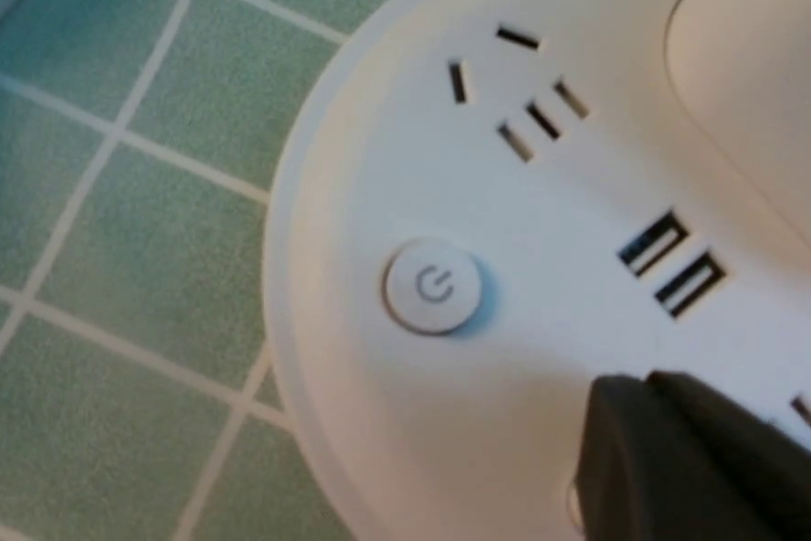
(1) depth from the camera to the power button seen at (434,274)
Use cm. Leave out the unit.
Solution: 13
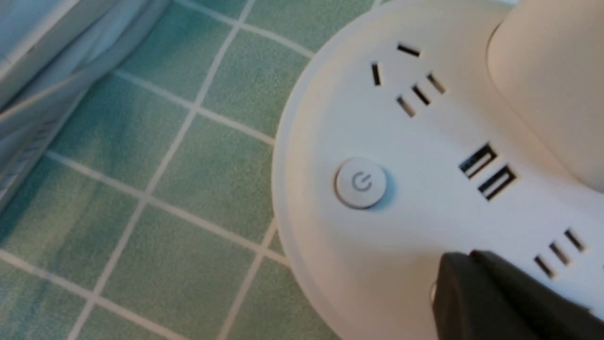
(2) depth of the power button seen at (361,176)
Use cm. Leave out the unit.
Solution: 13
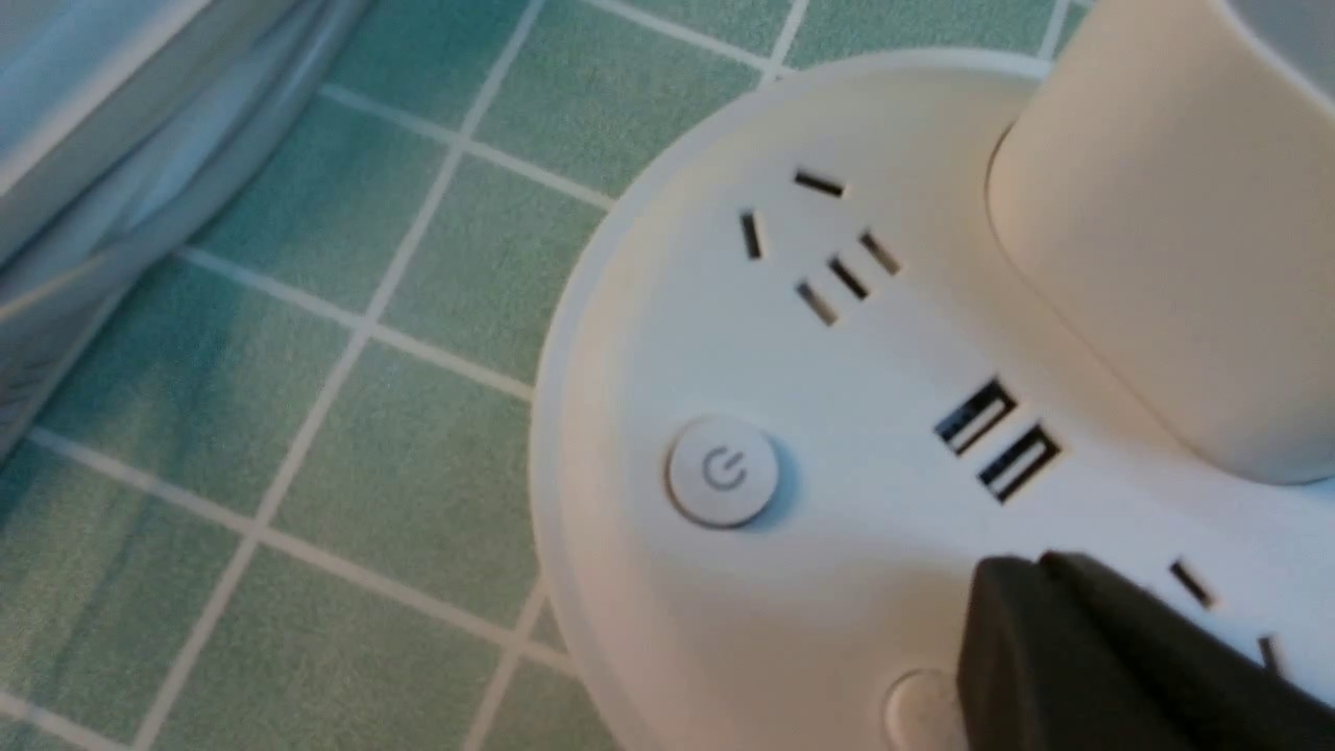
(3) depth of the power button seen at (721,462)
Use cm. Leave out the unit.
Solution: 13
